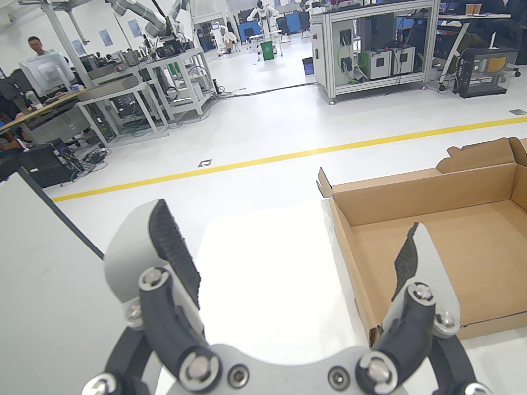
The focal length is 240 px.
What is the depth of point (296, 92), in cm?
348.2
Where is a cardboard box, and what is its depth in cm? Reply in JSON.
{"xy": [524, 251], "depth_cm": 31.2}
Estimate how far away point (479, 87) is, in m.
2.405
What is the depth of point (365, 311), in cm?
23.2
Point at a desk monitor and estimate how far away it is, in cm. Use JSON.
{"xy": [48, 72], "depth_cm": 278.8}
